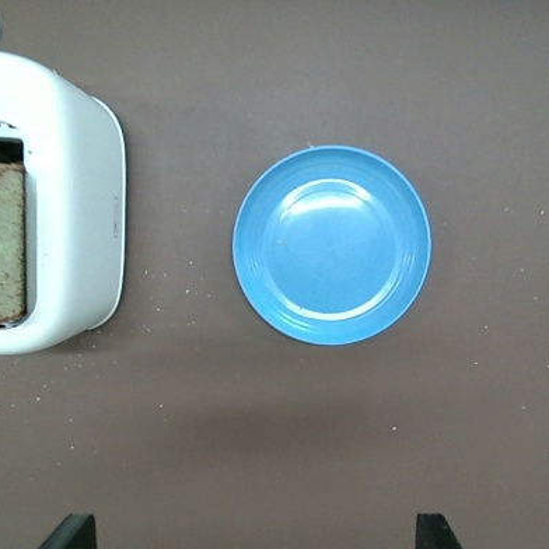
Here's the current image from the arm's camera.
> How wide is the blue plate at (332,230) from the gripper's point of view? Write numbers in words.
Twenty centimetres
